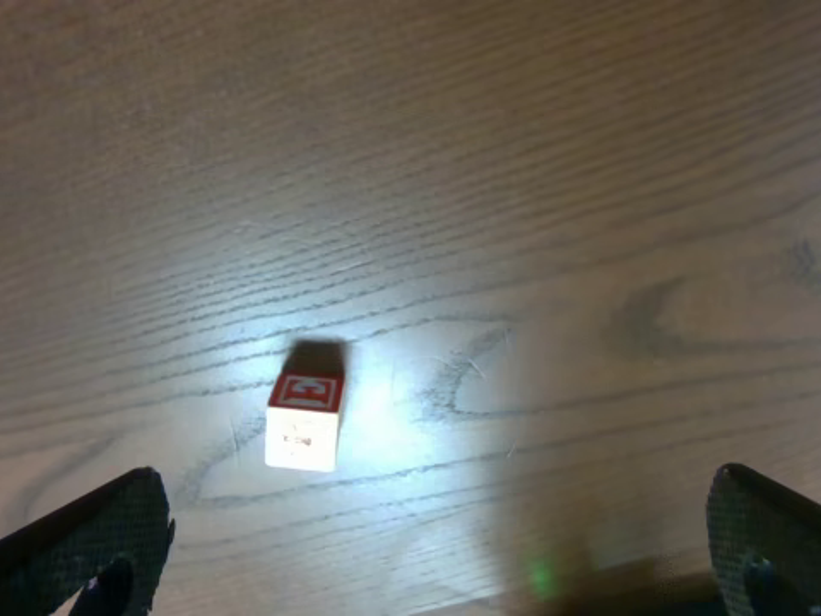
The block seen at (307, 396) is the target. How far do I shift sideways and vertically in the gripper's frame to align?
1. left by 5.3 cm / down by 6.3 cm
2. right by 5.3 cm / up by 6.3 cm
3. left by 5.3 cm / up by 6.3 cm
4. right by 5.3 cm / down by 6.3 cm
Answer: 1
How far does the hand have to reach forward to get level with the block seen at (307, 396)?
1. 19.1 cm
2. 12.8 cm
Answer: 2
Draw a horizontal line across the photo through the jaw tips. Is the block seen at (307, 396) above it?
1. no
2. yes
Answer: 2
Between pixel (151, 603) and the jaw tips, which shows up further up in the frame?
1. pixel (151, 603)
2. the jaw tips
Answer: 2
